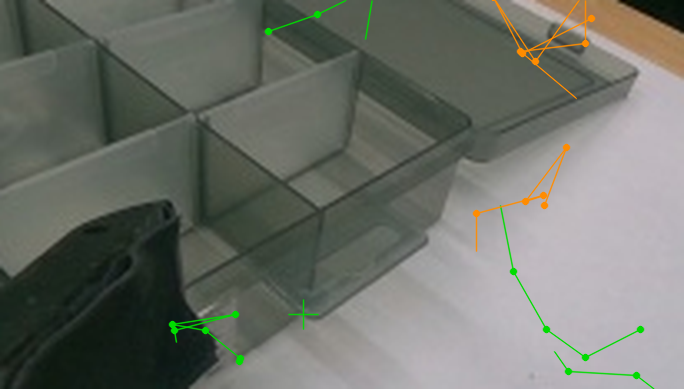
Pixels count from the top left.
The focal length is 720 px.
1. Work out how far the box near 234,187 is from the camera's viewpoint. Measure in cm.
20.4 cm
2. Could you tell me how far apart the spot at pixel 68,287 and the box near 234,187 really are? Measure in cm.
13.3 cm
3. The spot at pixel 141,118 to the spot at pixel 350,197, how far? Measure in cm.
7.6 cm
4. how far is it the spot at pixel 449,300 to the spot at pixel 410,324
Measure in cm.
1.6 cm
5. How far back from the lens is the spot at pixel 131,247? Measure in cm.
8.0 cm
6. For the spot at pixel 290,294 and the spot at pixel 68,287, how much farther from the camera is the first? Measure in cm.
9.7 cm
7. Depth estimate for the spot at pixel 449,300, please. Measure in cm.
21.9 cm
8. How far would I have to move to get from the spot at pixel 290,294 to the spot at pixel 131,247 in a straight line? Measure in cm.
9.1 cm
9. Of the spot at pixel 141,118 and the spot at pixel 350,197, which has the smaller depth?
the spot at pixel 350,197
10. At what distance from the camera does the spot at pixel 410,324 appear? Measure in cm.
21.0 cm
